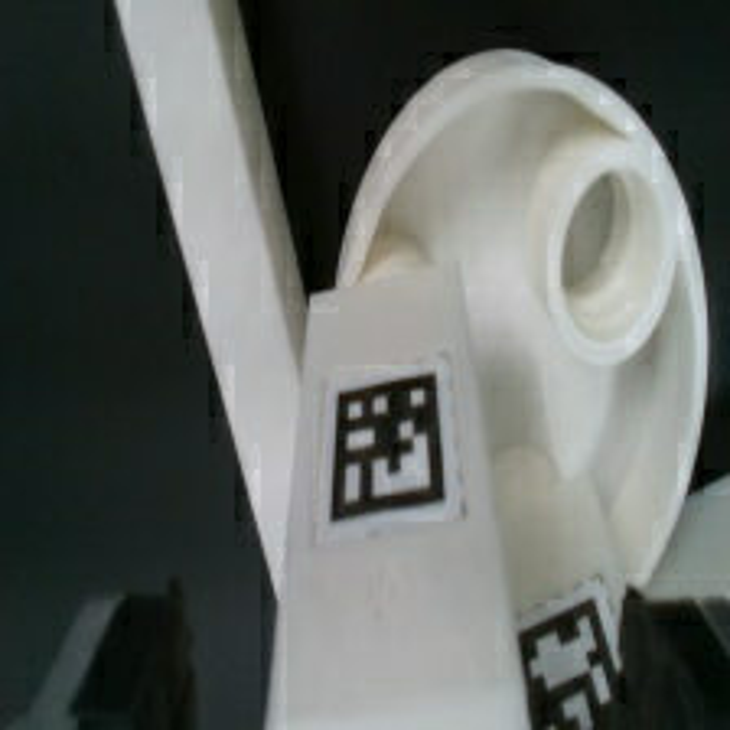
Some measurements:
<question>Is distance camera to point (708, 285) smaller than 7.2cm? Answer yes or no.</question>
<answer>no</answer>
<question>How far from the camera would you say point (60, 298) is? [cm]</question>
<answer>roughly 16.4cm</answer>
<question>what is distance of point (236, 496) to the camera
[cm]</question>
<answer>roughly 17.8cm</answer>
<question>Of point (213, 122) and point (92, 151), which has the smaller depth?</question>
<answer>point (213, 122)</answer>
